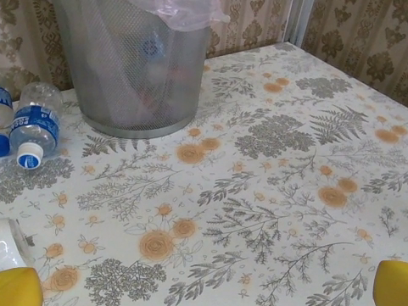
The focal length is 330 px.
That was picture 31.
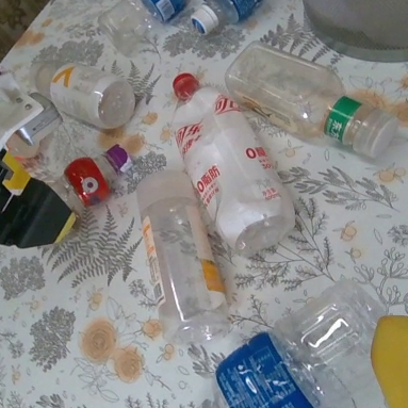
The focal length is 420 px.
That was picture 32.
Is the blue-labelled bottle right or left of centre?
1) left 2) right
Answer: 2)
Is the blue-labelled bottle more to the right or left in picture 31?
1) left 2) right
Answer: 1)
